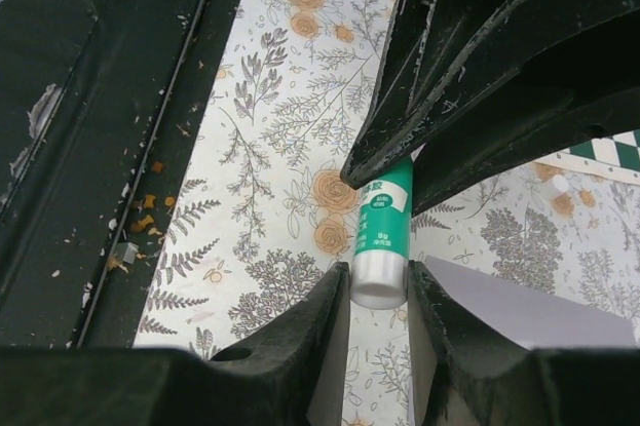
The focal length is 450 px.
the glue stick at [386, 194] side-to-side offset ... right 3 mm
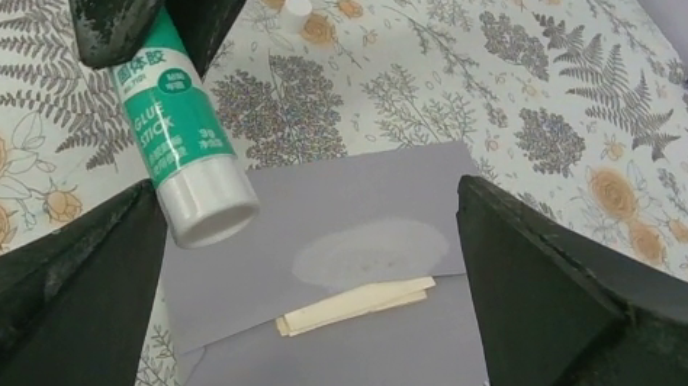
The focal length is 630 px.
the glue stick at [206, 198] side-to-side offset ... left 20 mm
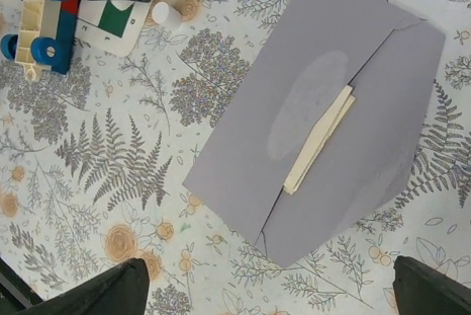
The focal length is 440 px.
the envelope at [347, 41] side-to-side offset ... right 61 mm
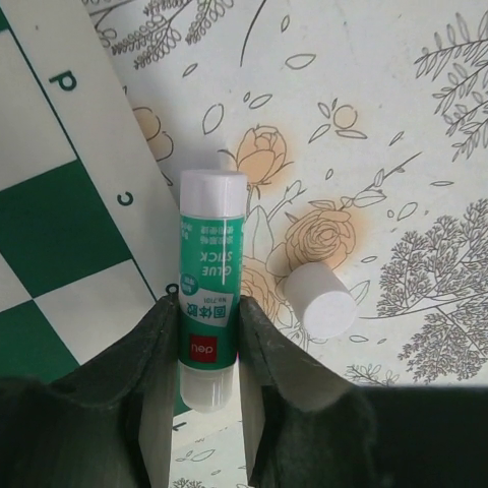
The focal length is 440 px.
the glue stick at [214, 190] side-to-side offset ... right 2 mm
